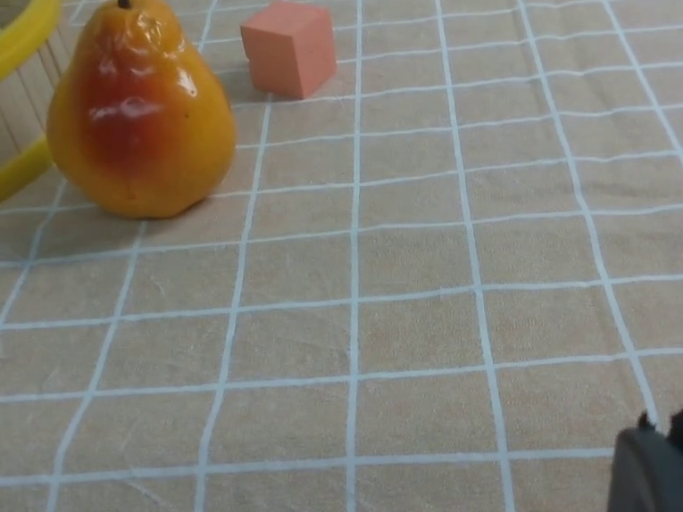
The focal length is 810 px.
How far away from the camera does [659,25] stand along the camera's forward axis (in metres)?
0.458

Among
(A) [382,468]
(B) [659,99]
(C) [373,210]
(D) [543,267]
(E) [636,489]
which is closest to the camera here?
(E) [636,489]

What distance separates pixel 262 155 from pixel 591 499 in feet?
0.760

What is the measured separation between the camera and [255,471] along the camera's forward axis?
0.258m

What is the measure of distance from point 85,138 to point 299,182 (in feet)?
0.319

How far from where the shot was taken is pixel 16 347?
1.036 feet

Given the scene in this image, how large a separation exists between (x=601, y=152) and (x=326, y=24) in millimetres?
160

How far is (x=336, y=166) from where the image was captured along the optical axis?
1.260 ft

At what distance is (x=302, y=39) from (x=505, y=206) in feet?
0.484

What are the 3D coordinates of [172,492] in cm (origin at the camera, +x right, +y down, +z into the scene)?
(-5.4, 7.6, 25.5)

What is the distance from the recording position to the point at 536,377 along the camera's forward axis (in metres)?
0.274

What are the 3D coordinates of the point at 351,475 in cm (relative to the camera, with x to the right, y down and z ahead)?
(0.3, 6.9, 25.2)

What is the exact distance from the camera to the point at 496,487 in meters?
0.243

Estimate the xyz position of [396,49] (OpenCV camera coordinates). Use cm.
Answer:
(3.2, -11.9, 47.4)

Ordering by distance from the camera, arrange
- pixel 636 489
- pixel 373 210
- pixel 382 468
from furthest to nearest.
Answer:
1. pixel 373 210
2. pixel 382 468
3. pixel 636 489

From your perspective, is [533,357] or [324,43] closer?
[533,357]

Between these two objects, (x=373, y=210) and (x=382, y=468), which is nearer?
(x=382, y=468)

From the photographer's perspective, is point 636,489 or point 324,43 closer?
point 636,489

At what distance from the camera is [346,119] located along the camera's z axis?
416mm

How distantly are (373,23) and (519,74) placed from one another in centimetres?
11.0

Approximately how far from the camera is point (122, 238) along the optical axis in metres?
0.359

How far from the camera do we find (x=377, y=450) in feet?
0.847

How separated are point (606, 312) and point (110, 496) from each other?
7.21 inches
